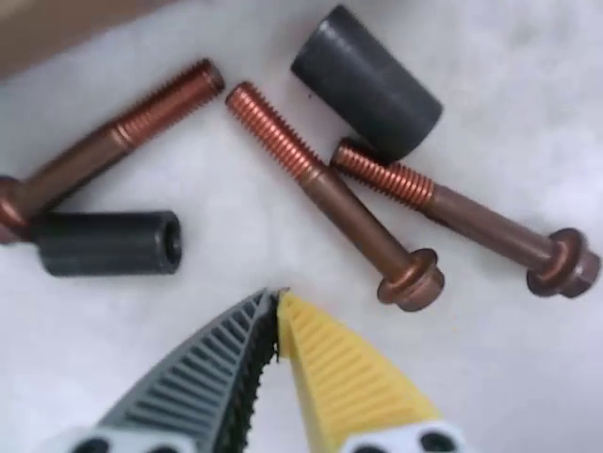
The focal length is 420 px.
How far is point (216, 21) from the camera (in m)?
0.114
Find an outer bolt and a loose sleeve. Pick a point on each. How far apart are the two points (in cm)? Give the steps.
Outer bolt: at (471, 217), depth ~ 11.8 cm
Loose sleeve: at (367, 79), depth ~ 10.4 cm
Gap across the image ~ 4.5 cm
Depth gap = 11.8 - 10.4 = 1.4 cm
Total distance = sqrt(gap across the image**2 + depth gap**2) = sqrt(4.5**2 + 1.4**2) = 4.7 cm
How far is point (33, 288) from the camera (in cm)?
14.1
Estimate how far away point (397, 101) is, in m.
0.106
